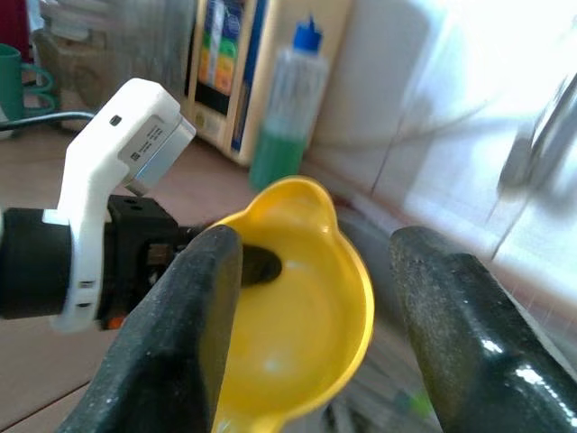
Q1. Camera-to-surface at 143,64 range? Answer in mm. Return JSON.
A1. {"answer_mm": 432}

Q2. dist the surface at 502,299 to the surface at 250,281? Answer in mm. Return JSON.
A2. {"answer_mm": 188}

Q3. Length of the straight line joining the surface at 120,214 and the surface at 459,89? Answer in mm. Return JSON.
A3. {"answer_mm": 443}

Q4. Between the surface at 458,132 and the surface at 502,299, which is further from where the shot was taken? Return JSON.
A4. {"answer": "surface at 458,132"}

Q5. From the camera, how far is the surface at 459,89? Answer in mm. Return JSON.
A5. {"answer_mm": 457}

